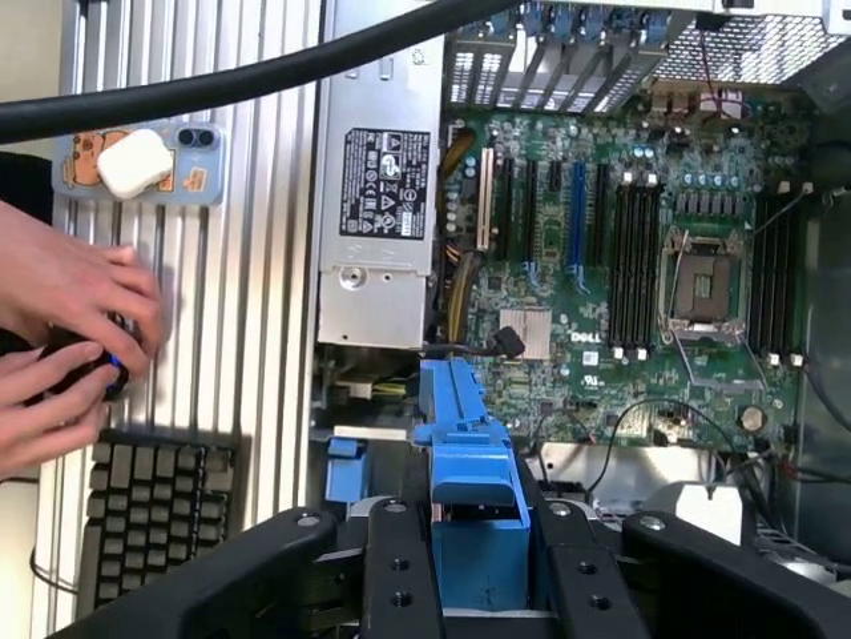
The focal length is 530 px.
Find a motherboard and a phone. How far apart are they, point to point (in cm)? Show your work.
Motherboard: at (625, 254), depth ≈ 45.8 cm
Phone: at (196, 171), depth ≈ 46.7 cm
Difference across the image ≈ 38.9 cm
Depth difference = 46.7 − 45.8 = 0.9 cm
Total distance = √(difference across the image² + depth difference²) = √(38.9² + 0.9²) = 38.9 cm
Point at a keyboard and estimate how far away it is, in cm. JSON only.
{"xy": [160, 513], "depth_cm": 44.3}
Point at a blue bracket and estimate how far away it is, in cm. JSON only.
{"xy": [470, 467], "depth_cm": 11.4}
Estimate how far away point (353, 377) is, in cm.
39.3
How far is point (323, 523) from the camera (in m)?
0.100
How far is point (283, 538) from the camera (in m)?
0.094
